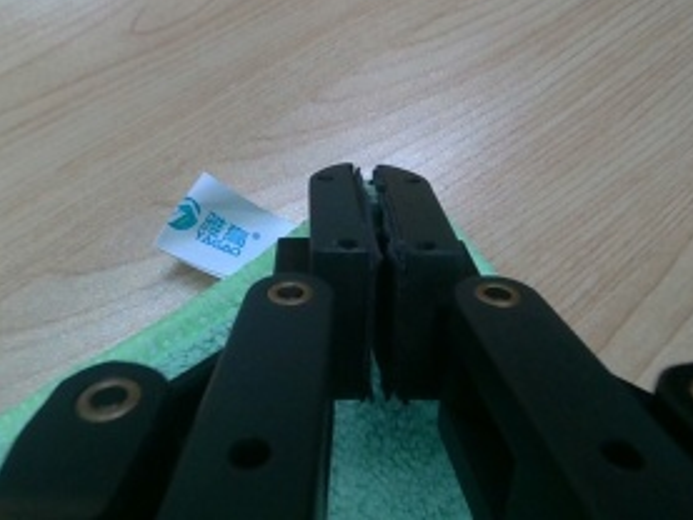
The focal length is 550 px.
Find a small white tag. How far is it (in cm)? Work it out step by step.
Position in the image: (218, 231)
Endpoints: (203, 270), (244, 202)
Apparent span = sqrt((244 - 203)**2 + (270 - 202)**2) = 79 px
Actual span ~ 1.9 cm
Depth = focal length * actual span / apparent span = 550 * 1.9 / 79 = 13.2 cm
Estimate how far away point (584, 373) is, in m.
0.061
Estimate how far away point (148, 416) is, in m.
0.058
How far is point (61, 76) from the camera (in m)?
0.151
